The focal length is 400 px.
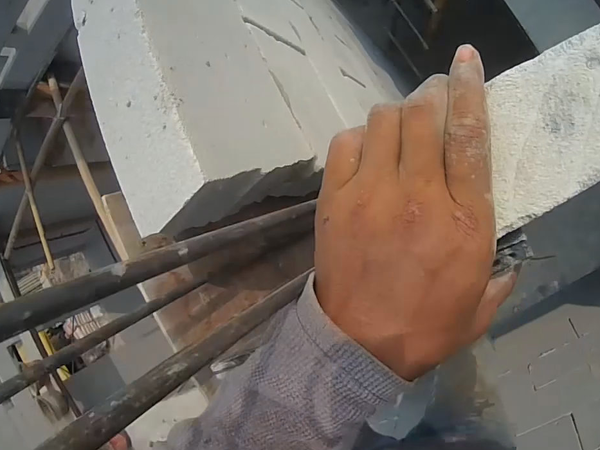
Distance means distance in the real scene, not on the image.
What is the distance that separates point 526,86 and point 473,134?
1.70 inches

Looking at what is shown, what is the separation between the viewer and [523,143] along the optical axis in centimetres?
16.8

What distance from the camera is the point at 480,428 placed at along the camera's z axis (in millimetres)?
529

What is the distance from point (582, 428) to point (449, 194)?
1.099m

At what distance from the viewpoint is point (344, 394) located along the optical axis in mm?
176

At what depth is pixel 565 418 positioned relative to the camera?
0.871 meters

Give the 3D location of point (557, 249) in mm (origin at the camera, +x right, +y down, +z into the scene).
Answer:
(825, 81, 1084)

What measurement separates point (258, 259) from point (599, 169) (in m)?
0.324

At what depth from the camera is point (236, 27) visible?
1.338 ft

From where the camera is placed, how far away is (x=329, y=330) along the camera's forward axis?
0.174 m

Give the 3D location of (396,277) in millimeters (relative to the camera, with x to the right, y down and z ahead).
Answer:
(42, 23, 170)

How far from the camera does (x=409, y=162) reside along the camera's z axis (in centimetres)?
17.3

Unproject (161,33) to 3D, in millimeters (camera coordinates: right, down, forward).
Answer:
(-114, -142, 265)

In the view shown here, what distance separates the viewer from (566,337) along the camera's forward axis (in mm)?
1257

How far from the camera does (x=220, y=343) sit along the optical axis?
0.140 metres

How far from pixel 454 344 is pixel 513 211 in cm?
7.3
